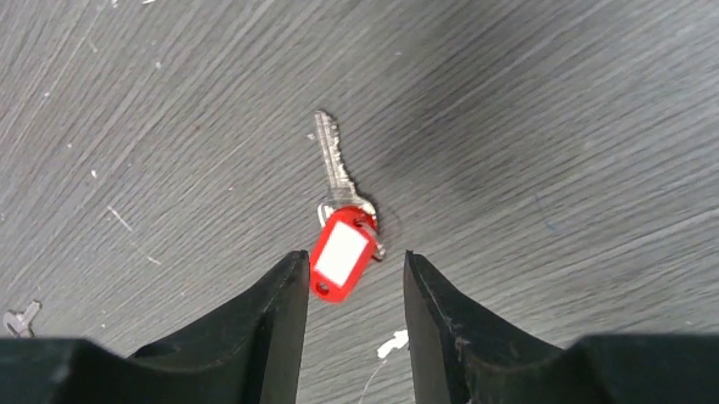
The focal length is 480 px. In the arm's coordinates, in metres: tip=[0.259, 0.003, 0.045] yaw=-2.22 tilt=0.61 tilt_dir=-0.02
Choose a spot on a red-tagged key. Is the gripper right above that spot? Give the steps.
Red-tagged key: at (342, 252)
Spot straight below the gripper: (391, 221)
Error right in the image ≈ -0.020 m
Error up in the image ≈ -0.015 m
Image right, in the arm's axes = (cos(yaw), sin(yaw)) = (cos(-2.22), sin(-2.22)) = (-0.605, -0.797)
Image up, in the arm's axes = (-sin(yaw), cos(yaw)) = (0.797, -0.605)
Move = error right · image right + error up · image up = -0.020 · (-0.605, -0.797) + (-0.015) · (0.797, -0.605) = (0.000, 0.025) m
Goal = tip + move = (0.259, 0.003) + (0.000, 0.025) = (0.259, 0.028) m
Length of the move = √(0.000² + 0.025²) = 0.025 m
Lined up (within 0.02 m)? 0.025 ≥ 0.02, so no
